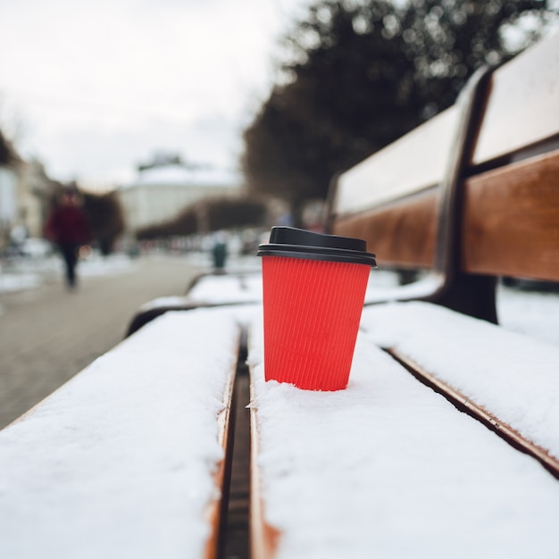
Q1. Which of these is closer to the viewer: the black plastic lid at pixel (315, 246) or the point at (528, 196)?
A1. The black plastic lid at pixel (315, 246).

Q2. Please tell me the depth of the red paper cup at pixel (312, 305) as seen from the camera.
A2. 58 cm.

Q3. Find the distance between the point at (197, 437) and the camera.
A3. 51 cm.

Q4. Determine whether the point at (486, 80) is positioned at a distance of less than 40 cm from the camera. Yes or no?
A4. No.

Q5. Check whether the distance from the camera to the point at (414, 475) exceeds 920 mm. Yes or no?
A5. No.

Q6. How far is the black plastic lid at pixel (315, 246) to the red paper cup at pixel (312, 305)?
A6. 5 cm.

